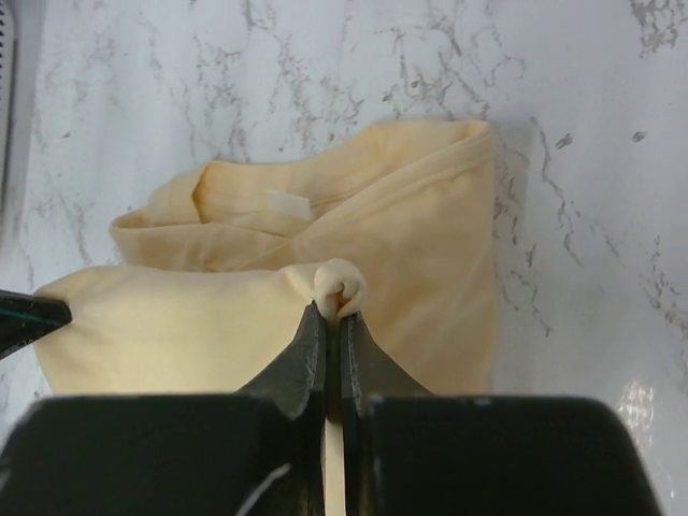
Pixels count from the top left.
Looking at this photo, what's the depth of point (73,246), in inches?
14.8 in.

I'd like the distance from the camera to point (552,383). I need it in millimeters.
183 mm.

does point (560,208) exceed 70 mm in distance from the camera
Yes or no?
Yes.

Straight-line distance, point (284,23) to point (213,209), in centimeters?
12.8 cm.

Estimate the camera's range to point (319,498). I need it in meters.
0.069 m.

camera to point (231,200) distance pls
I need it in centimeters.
27.3 cm.

